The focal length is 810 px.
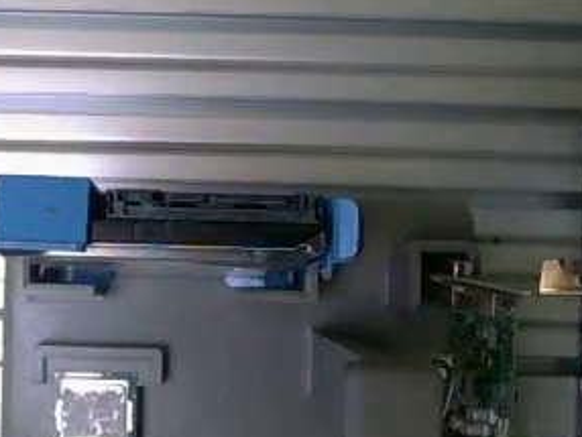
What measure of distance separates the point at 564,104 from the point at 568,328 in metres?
0.105

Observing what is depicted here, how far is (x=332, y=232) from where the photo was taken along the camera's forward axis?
0.218 m

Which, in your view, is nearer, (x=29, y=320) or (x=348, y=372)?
(x=348, y=372)

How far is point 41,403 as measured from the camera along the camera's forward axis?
0.353 metres

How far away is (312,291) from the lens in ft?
1.099

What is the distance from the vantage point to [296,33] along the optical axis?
0.385 m

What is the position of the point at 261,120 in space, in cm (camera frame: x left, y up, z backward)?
(1.4, 4.5, -38.1)

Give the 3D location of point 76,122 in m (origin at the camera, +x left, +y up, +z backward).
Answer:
(0.100, 0.045, -0.371)

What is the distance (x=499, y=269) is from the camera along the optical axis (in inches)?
15.36

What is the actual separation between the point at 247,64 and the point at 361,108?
0.187 feet

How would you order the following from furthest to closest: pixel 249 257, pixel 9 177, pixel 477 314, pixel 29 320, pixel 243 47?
pixel 243 47, pixel 29 320, pixel 477 314, pixel 249 257, pixel 9 177

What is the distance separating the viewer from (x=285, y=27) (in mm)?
385

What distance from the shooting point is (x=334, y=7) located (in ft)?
1.273

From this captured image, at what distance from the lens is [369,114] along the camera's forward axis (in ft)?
1.269

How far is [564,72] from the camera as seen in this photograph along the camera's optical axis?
398 mm

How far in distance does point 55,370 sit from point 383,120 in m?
0.190

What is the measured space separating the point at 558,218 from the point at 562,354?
0.064m

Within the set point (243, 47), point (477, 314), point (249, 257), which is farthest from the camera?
point (243, 47)

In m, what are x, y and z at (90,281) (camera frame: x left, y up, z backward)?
(0.085, -0.027, -0.335)

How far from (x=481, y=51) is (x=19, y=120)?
0.717 feet

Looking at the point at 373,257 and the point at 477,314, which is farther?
the point at 373,257

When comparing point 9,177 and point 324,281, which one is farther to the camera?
point 324,281

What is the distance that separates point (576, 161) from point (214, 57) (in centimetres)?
17.7
